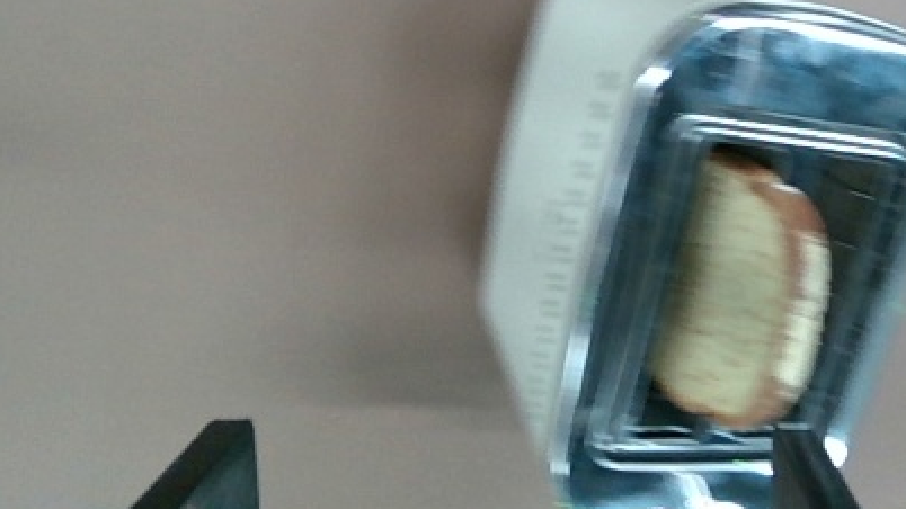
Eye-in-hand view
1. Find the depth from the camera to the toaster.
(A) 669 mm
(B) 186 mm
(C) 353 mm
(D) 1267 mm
(C) 353 mm
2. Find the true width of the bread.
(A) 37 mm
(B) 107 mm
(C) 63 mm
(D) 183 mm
(C) 63 mm
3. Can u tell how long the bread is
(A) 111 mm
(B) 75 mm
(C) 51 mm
(A) 111 mm
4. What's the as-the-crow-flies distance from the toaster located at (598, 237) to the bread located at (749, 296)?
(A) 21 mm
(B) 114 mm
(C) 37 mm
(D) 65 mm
(D) 65 mm
